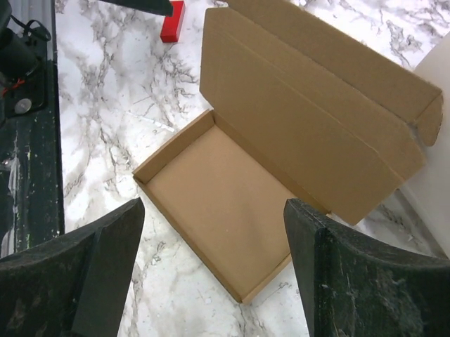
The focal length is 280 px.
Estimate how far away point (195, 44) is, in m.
0.46
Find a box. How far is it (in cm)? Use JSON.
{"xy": [319, 122], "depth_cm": 24.4}
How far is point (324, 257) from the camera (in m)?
0.09
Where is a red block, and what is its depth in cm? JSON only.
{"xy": [171, 29], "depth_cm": 46.2}
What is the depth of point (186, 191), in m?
0.36
